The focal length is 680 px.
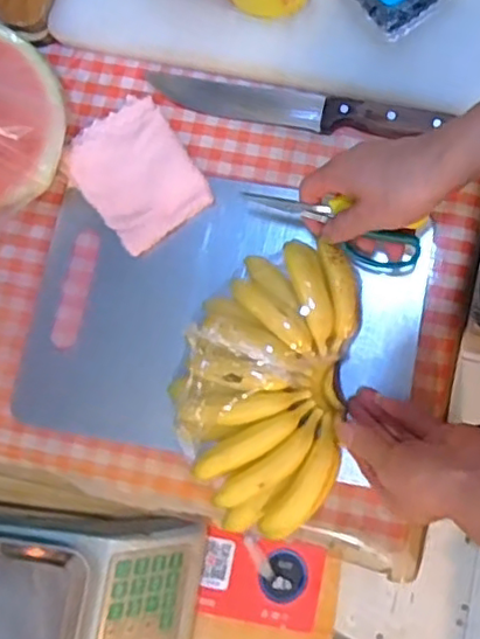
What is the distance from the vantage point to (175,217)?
2.033ft

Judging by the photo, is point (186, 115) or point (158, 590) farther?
point (158, 590)

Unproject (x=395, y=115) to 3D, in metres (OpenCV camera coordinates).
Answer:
(0.139, -0.184, 0.573)

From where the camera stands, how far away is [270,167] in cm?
61.7

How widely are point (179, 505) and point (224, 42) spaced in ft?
1.354

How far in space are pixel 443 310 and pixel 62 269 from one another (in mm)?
346

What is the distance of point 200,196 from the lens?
2.006ft

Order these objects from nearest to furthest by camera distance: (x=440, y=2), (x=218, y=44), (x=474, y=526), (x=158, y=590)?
(x=474, y=526) → (x=440, y=2) → (x=218, y=44) → (x=158, y=590)

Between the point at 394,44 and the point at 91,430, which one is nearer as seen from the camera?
the point at 394,44

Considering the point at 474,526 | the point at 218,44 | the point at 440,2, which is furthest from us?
the point at 218,44

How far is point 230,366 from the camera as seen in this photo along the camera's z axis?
559 millimetres

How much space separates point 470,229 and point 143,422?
33.1 centimetres

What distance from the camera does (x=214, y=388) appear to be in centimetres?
56.7

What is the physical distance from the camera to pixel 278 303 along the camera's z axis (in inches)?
22.14

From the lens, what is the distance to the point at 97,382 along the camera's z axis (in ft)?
2.123

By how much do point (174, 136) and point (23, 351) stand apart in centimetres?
23.1

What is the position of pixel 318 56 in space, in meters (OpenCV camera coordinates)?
(0.070, -0.240, 0.582)

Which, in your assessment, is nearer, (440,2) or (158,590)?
(440,2)

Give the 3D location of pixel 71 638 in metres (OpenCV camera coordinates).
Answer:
(-0.135, 0.266, 0.705)

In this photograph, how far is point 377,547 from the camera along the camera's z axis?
60.4 centimetres

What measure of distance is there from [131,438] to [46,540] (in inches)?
5.89

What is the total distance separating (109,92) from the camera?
2.149ft

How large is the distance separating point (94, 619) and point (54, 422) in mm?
202
